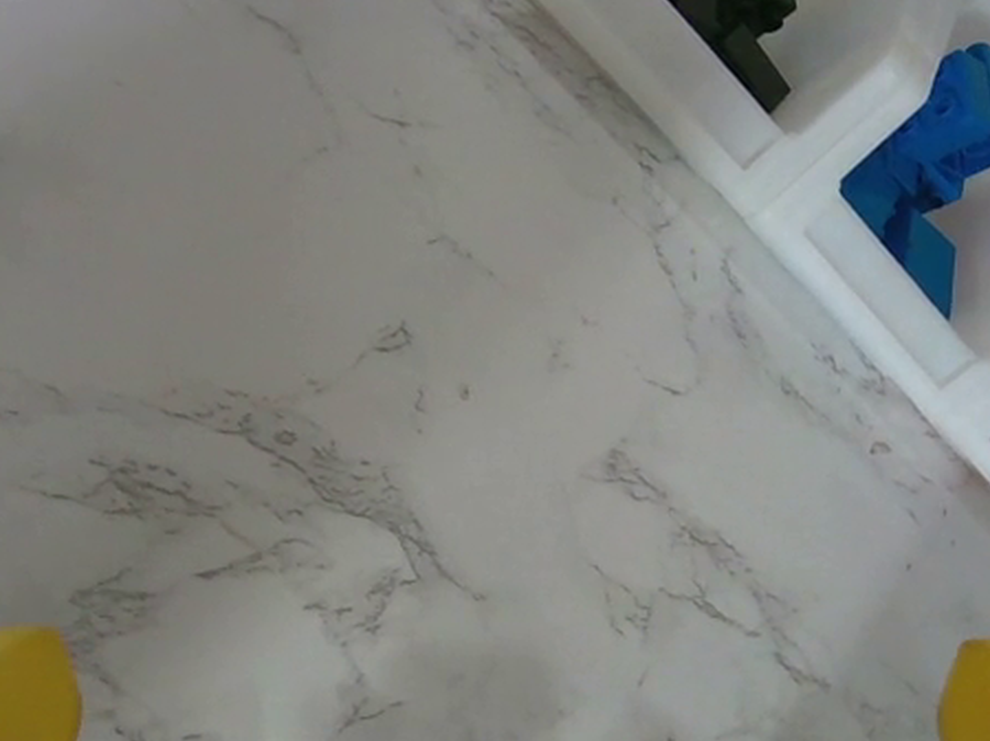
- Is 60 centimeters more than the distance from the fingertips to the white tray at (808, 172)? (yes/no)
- yes
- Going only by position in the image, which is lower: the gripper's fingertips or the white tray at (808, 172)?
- the gripper's fingertips
